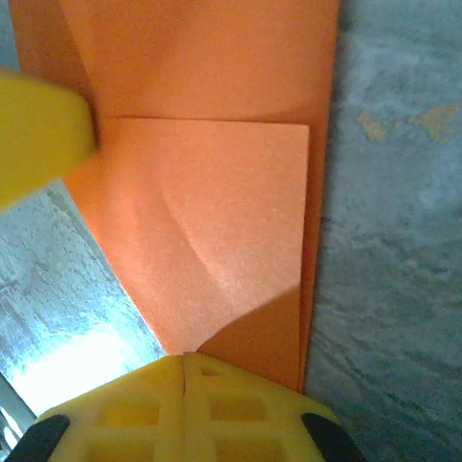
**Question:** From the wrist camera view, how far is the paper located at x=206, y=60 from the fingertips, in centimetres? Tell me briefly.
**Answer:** 7.1 centimetres from the fingertips.

